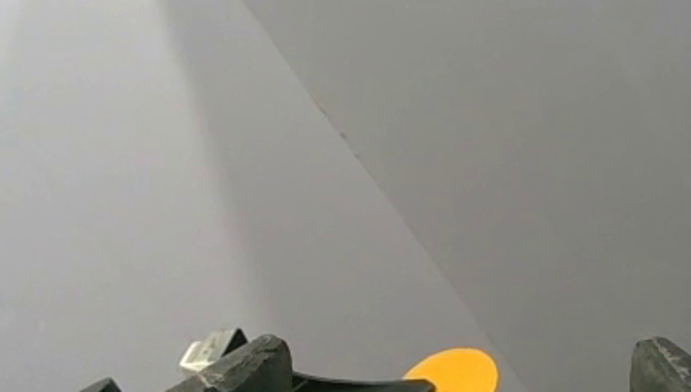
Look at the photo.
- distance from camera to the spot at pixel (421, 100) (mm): 868
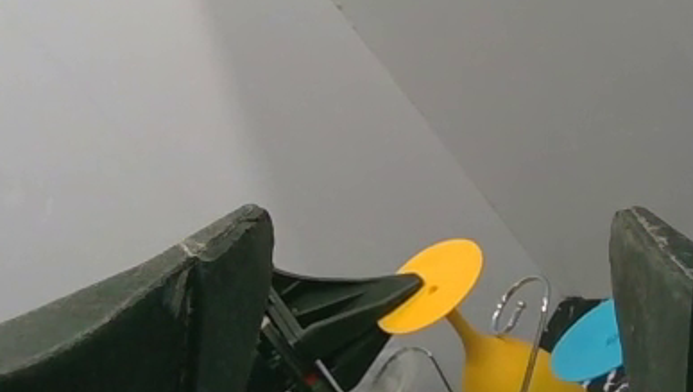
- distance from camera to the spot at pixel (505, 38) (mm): 827
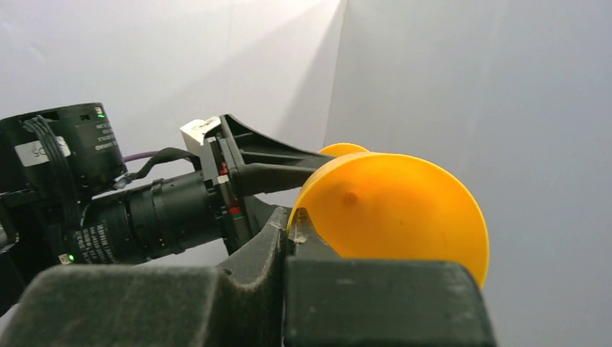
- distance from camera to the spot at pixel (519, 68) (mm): 517
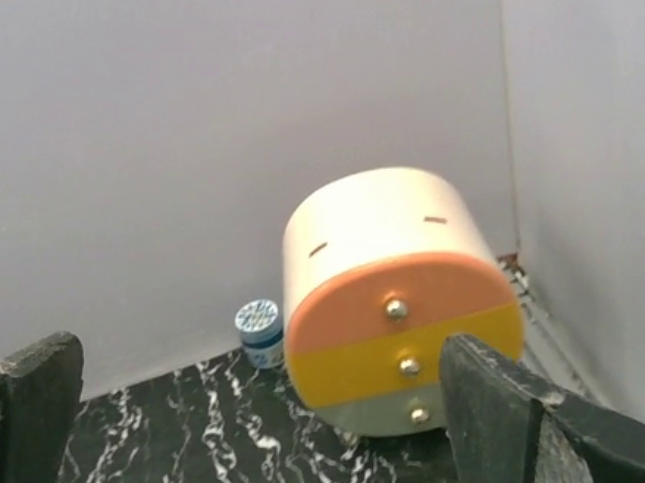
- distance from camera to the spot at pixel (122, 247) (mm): 791
